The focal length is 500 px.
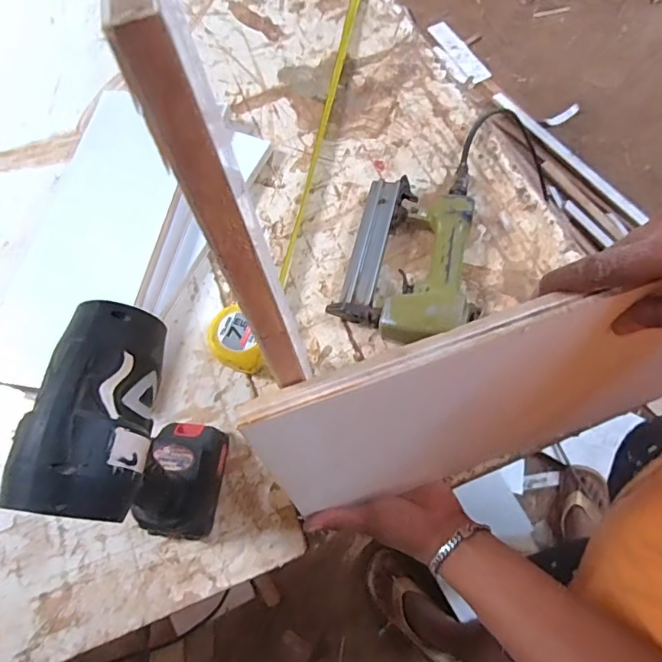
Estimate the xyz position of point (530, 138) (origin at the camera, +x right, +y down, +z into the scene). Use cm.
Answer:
(64.7, -62.2, 162.3)

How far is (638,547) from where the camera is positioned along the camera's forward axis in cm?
42.3

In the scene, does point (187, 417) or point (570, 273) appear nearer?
point (570, 273)

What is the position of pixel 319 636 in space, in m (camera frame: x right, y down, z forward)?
(-0.028, 0.709, 1.163)

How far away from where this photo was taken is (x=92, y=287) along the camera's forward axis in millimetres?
732

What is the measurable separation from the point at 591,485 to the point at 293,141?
1043 millimetres

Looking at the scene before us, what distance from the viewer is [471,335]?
1.032 ft

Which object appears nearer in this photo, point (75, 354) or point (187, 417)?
point (75, 354)

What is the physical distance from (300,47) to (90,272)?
486 mm

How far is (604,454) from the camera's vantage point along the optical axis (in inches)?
47.71

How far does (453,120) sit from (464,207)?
0.191 metres

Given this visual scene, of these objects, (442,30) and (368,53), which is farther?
(442,30)

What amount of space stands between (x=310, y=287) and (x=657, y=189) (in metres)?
1.472

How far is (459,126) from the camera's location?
2.345 feet

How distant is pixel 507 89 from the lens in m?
1.759

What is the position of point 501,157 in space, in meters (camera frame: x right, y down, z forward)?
(0.235, -0.239, 0.690)

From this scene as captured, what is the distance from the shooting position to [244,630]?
1155 mm

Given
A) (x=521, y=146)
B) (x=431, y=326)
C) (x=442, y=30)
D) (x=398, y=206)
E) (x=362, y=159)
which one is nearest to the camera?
(x=431, y=326)

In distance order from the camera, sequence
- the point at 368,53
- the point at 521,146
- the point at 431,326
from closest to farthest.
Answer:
the point at 431,326 → the point at 368,53 → the point at 521,146

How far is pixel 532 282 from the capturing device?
611 millimetres

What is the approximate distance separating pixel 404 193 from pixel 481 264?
13.6 centimetres

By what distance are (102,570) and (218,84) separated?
27.59 inches

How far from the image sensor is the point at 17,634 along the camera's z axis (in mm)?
508
